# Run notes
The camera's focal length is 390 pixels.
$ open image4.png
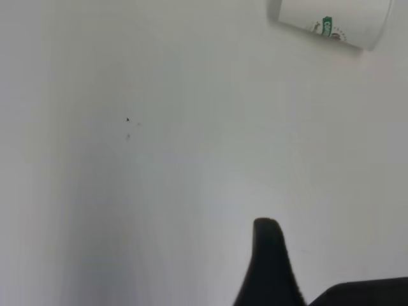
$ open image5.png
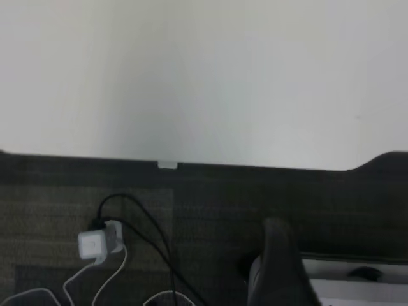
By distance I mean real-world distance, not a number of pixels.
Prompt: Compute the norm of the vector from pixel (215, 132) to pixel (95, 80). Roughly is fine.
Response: Around 149 millimetres.

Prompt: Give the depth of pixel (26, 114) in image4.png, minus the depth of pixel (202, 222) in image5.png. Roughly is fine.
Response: -735 millimetres.

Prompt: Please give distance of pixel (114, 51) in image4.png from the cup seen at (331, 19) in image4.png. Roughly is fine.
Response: Around 270 millimetres.

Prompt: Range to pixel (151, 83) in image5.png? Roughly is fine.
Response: Around 448 millimetres.

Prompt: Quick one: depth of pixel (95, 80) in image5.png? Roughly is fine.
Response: Around 449 millimetres.

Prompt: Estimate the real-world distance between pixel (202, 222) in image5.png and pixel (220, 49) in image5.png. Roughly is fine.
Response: Around 829 millimetres.

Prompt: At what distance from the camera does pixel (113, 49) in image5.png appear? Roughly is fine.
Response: Around 449 millimetres.

